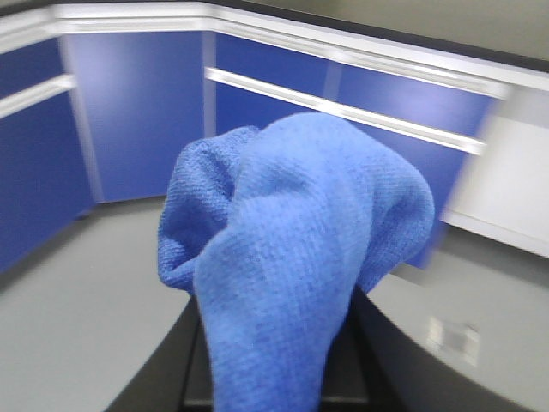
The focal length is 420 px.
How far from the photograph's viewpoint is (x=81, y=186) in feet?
4.18

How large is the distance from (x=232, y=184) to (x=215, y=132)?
1348 mm

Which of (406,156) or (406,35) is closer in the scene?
(406,35)

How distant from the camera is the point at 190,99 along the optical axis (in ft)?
4.33

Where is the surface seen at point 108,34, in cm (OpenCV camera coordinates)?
(-42.2, -40.5, 110.9)

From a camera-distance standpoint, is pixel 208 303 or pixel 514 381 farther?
pixel 514 381

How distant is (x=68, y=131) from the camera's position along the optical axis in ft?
3.83

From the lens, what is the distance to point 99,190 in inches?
52.83

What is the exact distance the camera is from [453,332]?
1.28 metres

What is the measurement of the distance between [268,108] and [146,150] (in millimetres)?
406

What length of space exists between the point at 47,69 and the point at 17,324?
2.123ft

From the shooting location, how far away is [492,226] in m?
1.36

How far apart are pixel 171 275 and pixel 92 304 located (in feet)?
3.79

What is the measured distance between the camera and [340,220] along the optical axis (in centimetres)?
8.6

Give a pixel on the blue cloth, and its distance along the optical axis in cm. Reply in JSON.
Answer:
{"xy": [292, 249], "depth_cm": 7.9}

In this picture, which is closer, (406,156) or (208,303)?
(208,303)

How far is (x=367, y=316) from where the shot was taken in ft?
0.29

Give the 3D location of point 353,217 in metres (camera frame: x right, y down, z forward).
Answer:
(0.018, 0.006, 0.091)
